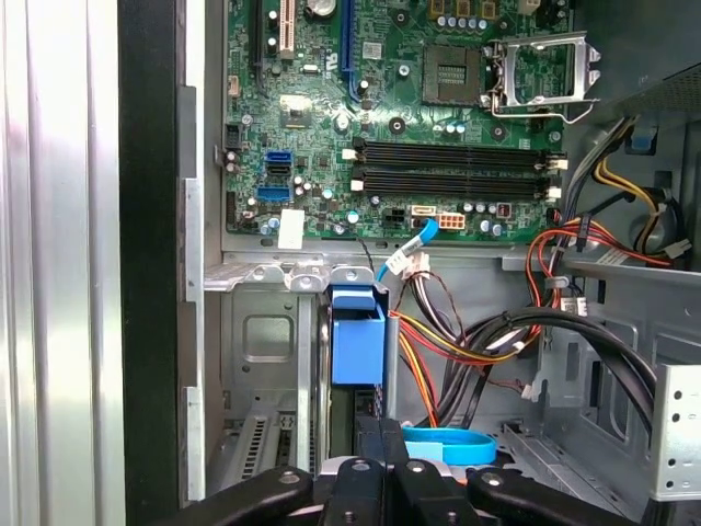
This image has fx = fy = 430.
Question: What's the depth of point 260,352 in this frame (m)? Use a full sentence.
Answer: Point 260,352 lies at roughly 0.325 m from the camera.

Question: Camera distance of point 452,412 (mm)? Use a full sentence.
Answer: Measured from the camera, point 452,412 is 274 mm away.

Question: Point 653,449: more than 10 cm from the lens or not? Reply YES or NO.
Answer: YES.

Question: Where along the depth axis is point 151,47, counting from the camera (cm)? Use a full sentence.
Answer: Along the camera's viewing axis, point 151,47 is 14.3 cm out.

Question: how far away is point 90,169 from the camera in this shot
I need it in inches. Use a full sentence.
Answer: From the viewpoint of this photo, point 90,169 is 12.2 in away.

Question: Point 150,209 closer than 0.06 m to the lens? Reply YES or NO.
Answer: NO.

